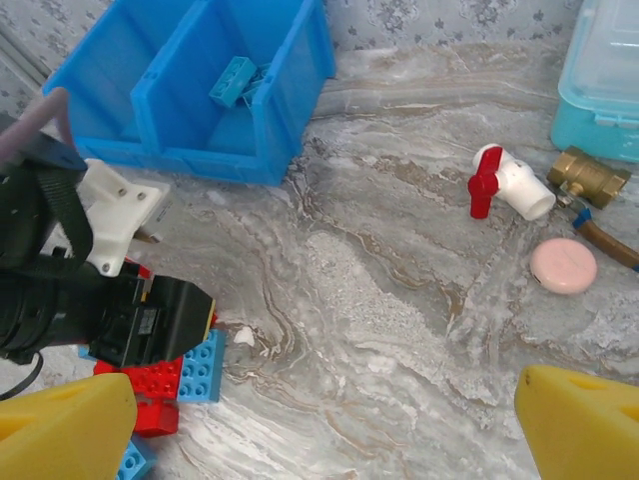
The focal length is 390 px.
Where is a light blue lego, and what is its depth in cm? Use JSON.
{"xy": [241, 69], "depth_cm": 49.1}
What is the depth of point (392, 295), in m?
0.36
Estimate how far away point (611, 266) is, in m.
0.33
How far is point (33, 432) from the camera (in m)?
0.06
